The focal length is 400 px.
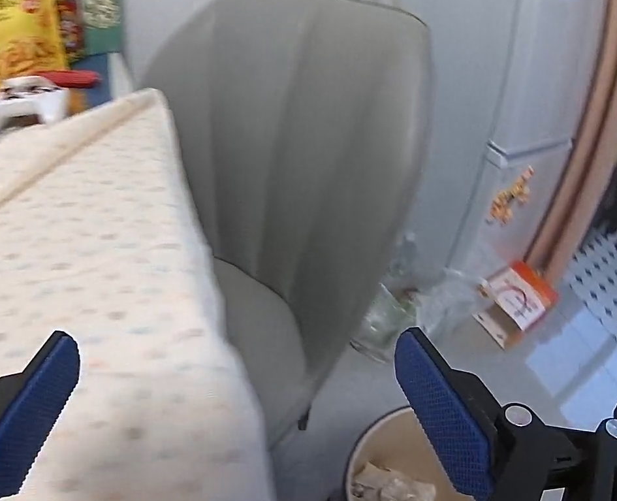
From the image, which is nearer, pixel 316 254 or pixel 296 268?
pixel 316 254

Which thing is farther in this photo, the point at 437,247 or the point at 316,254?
the point at 437,247

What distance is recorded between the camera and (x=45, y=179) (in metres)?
0.353

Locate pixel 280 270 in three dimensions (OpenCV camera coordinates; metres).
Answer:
(-0.045, 0.032, 0.650)

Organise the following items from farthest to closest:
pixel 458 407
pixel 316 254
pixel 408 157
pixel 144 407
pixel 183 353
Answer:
1. pixel 316 254
2. pixel 408 157
3. pixel 183 353
4. pixel 144 407
5. pixel 458 407

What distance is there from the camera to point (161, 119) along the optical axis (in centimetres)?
47.7

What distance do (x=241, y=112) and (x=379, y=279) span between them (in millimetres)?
325

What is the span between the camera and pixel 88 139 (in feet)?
1.345

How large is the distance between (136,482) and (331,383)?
2.960ft

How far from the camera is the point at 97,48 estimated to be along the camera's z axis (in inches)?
28.76

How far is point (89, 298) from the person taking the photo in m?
0.250

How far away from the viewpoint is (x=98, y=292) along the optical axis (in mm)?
256

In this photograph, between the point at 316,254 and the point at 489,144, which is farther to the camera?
the point at 489,144

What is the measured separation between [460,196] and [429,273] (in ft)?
0.831

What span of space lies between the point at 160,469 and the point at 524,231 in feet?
4.179

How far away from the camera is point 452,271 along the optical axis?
99.9 centimetres

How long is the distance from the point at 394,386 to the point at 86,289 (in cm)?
94.2

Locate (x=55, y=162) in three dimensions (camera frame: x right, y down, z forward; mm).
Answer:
(-274, -95, 370)

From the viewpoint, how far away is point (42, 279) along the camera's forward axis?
10.02 inches

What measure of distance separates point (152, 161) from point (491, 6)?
793mm

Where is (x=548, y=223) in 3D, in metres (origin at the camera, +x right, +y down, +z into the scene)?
(0.832, -0.075, 1.199)

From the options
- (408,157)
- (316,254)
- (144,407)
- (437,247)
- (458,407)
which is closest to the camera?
(458,407)

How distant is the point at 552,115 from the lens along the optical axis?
86.7 cm
